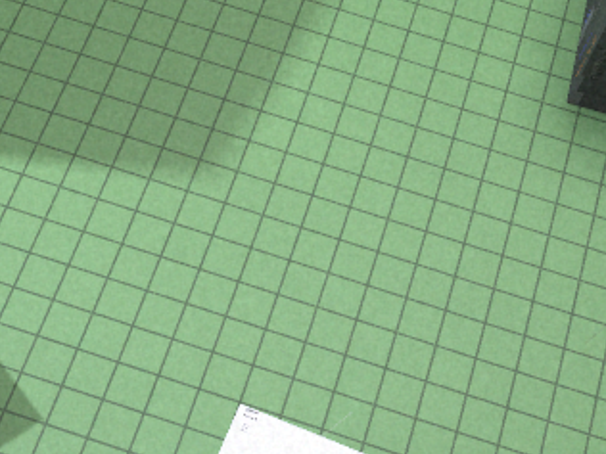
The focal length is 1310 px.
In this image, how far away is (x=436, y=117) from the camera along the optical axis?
0.492 m

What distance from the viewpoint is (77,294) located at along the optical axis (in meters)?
0.437

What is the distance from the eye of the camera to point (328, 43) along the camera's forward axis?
0.503 meters

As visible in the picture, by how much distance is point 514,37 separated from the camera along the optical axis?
0.516 meters

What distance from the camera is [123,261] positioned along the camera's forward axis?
1.460 feet
